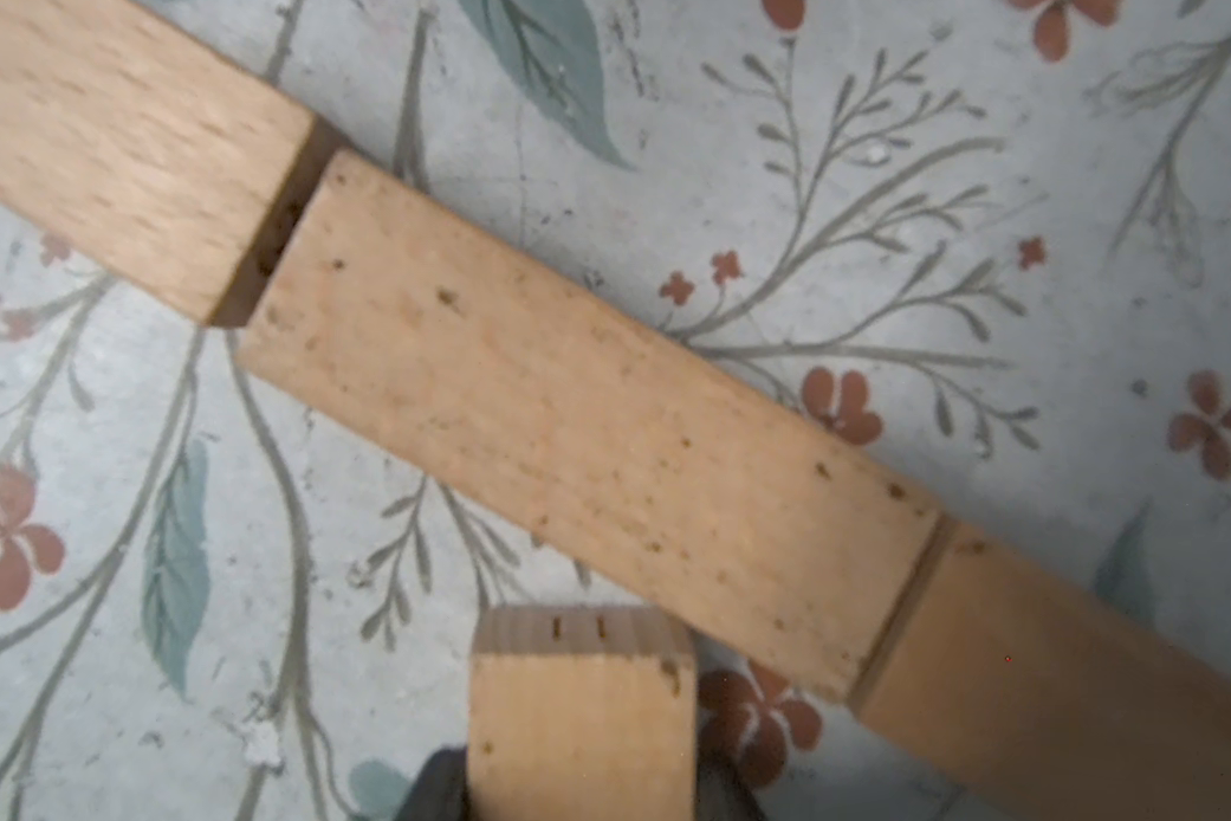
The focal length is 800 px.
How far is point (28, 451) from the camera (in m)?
0.098
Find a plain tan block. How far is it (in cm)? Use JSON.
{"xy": [415, 325], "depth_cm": 8.5}
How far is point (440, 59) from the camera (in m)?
0.100
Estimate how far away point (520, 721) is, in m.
0.085
